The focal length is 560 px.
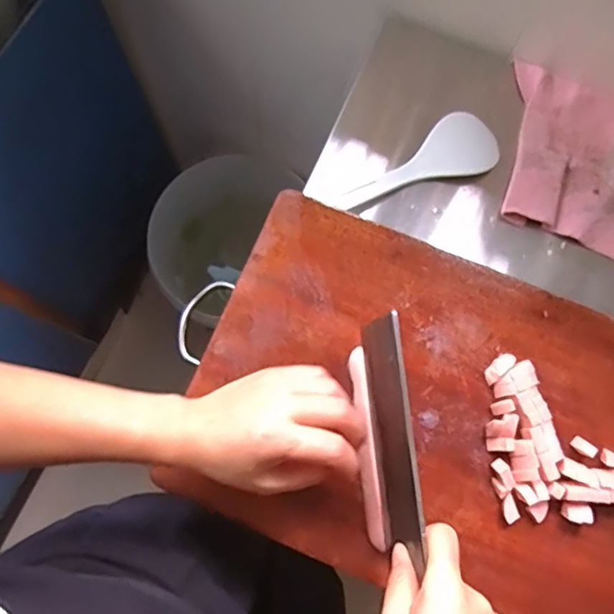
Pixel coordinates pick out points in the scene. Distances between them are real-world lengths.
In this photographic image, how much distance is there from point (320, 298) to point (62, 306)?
0.692 m

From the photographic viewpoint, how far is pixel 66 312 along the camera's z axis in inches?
40.51

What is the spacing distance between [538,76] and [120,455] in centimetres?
50.6

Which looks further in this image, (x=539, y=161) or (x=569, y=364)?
(x=539, y=161)

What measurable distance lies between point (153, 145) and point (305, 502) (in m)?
0.670

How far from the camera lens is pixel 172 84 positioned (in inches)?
33.49

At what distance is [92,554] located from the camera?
0.390 m

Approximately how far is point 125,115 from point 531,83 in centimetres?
58.1

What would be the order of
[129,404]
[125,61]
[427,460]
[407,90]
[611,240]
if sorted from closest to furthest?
[129,404]
[427,460]
[611,240]
[125,61]
[407,90]

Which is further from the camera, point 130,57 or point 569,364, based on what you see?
point 130,57

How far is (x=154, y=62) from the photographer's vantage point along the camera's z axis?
80.9cm

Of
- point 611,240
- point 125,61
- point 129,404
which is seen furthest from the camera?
point 125,61

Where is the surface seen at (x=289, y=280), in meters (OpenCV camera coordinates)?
(-0.015, -0.023, 0.482)

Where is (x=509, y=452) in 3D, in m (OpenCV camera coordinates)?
(0.163, 0.117, 0.449)

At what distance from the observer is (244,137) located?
0.957 meters

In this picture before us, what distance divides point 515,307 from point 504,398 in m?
0.081

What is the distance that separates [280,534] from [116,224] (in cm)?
67.7

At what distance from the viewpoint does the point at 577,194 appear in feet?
1.724

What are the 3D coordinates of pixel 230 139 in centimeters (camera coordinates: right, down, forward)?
(-13.1, -28.7, 95.4)

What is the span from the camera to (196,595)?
0.386 m

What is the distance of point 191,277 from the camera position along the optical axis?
3.607 feet

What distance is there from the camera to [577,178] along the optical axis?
53.0 cm
